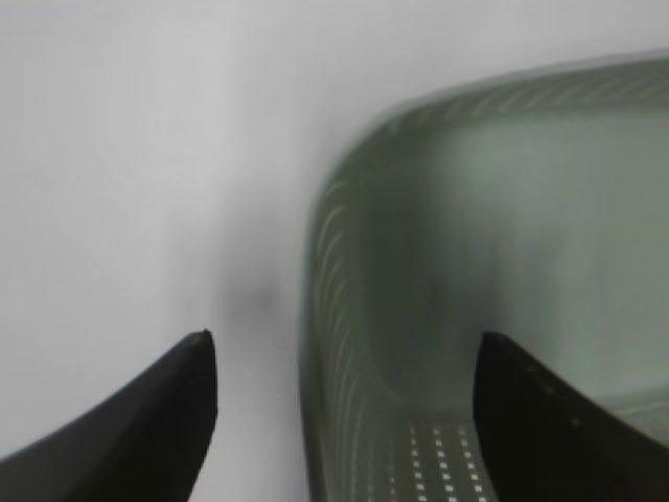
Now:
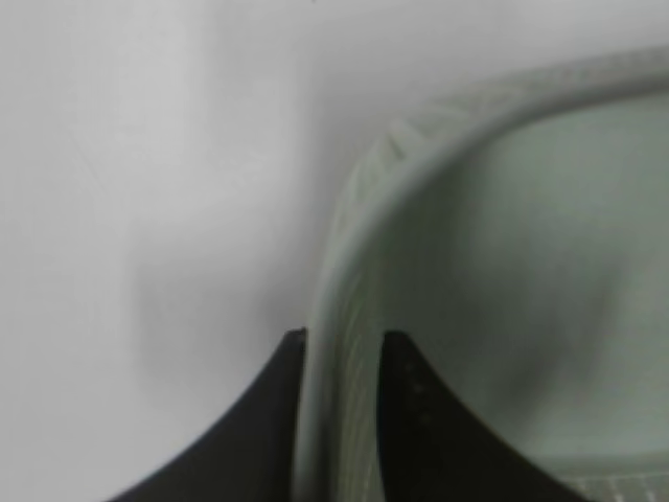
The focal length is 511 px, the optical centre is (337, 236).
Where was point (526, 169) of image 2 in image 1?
[466, 176]
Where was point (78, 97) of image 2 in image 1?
[142, 141]
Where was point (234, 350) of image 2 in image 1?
[257, 329]
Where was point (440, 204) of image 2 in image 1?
[407, 205]
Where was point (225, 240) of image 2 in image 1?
[249, 241]
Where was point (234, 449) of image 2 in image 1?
on the gripper
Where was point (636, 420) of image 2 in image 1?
[573, 369]
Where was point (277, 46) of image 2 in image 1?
[284, 99]
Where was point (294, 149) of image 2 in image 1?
[298, 170]
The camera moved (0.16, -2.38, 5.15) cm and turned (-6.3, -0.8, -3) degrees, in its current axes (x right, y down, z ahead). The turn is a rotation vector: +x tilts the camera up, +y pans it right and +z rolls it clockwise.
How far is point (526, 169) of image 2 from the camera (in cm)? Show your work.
Match in image 1: (466, 176)
Lens distortion: small
With the camera's turn undone = (466, 176) rotated by (6.3, 0.8, 3) degrees = (481, 125)
Parallax in x = 481 - 526 = -45 px
Pixels from centre = 481 - 337 = 144 px
Depth = (focal length · move right - pixels from centre · move ahead) / parallax = (511 · 0.16 - 144 · 5.15) / (-45) = (81.76 - 741.6) / (-45) = -659.84 / (-45) = 14.7 cm
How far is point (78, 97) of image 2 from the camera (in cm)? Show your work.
Match in image 1: (142, 141)
Lens distortion: small
With the camera's turn undone = (142, 141) rotated by (6.3, 0.8, 3) degrees = (152, 72)
Parallax in x = 152 - 78 = 74 px
Pixels from centre = 152 - 337 = -185 px
Depth = (focal length · move right - pixels from centre · move ahead) / parallax = (511 · 0.16 - (-185) · 5.15) / 74 = (81.76 - (-952.75)) / 74 = 1034.51 / 74 = 14.0 cm
